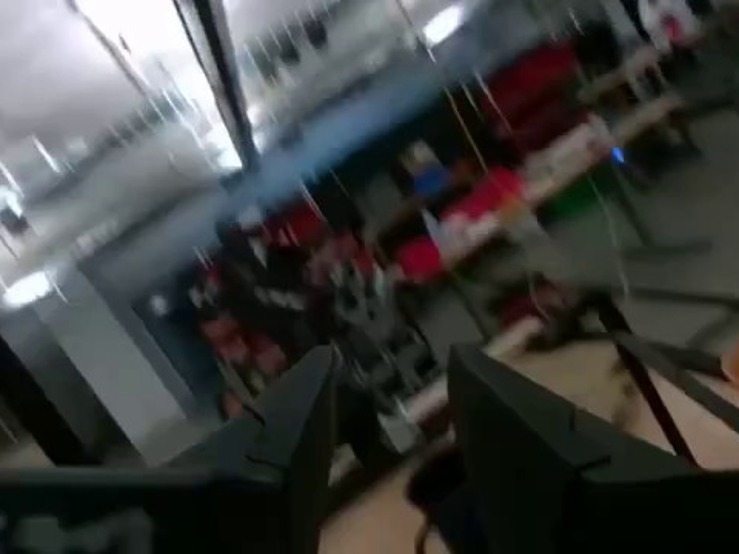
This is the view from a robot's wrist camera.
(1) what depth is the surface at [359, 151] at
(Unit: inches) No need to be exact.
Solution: 175 inches.
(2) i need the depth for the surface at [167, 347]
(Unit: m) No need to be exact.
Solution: Maybe 4.63 metres.
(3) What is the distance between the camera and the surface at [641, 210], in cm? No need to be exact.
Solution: Close to 349 centimetres.
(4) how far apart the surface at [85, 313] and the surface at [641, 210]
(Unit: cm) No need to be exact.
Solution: Straight line: 474 centimetres.
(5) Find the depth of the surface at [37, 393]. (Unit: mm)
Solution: Maybe 671 millimetres.
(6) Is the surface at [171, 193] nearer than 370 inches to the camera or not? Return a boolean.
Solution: True
